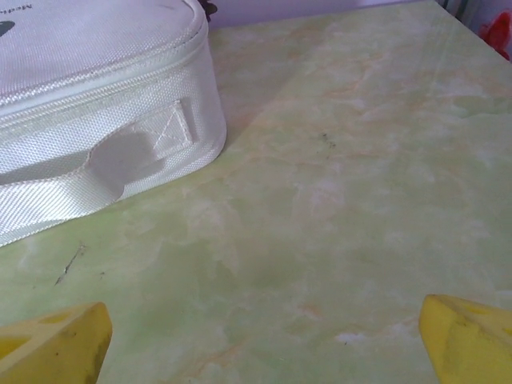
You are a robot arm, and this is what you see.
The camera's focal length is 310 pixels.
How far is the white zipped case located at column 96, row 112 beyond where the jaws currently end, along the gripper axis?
~9.5 cm.
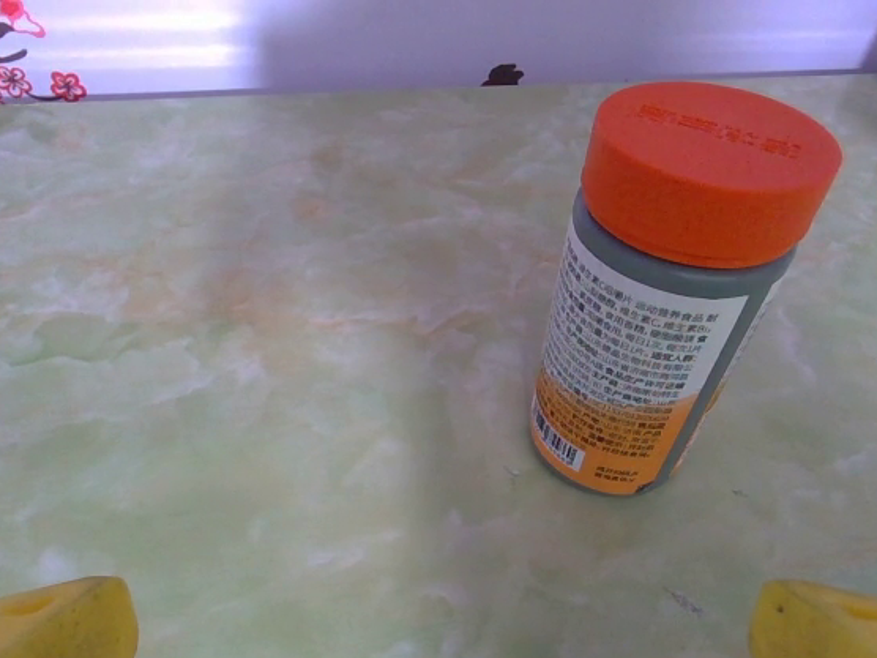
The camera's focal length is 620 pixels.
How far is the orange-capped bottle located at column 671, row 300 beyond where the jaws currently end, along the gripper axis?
~5.8 cm.
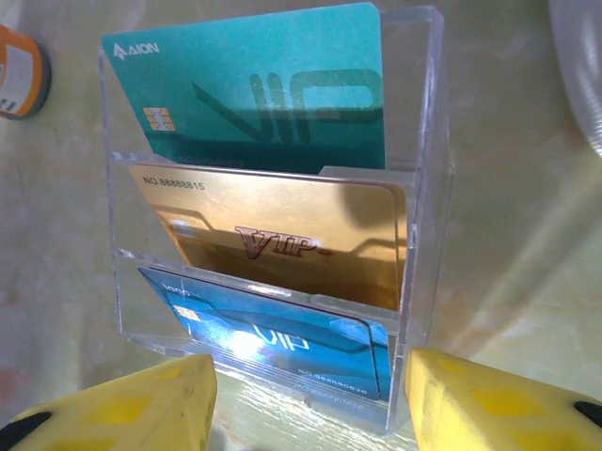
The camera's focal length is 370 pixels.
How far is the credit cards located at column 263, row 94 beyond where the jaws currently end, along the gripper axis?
~3.6 cm.
